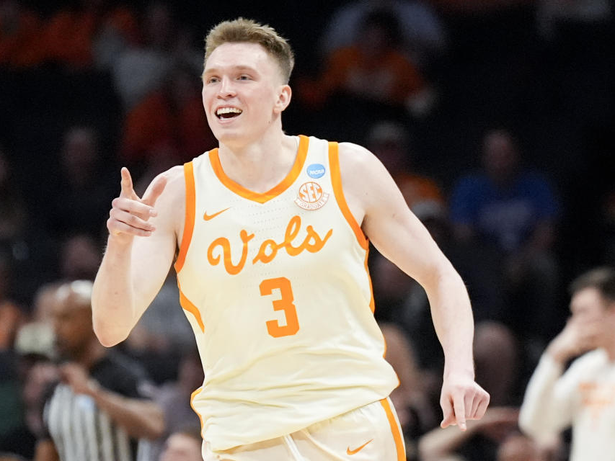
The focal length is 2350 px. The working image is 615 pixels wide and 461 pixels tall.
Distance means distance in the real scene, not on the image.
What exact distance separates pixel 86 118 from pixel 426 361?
21.8 ft

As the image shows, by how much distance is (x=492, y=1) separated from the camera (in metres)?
23.9

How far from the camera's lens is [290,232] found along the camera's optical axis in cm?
768

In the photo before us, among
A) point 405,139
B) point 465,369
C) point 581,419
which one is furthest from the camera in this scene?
point 405,139

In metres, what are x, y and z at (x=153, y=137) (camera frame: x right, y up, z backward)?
(-1.43, 0.86, -21.91)

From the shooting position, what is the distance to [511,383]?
1669 cm

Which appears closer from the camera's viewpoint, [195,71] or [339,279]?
[339,279]

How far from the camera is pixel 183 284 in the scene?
7.77 m

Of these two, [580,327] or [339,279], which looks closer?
[339,279]

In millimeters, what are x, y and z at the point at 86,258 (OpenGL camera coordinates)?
(-1793, -231, -19018)

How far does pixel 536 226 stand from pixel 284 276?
494 inches

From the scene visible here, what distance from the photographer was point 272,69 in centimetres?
806

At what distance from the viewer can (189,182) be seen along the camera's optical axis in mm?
7981

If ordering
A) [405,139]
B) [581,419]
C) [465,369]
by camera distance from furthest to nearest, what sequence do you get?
[405,139] > [581,419] > [465,369]

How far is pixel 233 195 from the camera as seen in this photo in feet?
25.8

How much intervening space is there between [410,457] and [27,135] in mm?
9157

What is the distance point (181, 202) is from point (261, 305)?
22.2 inches

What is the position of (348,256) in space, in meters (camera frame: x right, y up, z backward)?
(0.13, -0.08, -7.68)

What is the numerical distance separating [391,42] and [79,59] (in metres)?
3.20

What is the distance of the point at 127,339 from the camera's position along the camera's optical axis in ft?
57.9

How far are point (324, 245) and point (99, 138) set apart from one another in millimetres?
14667

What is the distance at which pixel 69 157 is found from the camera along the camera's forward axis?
21.4 m
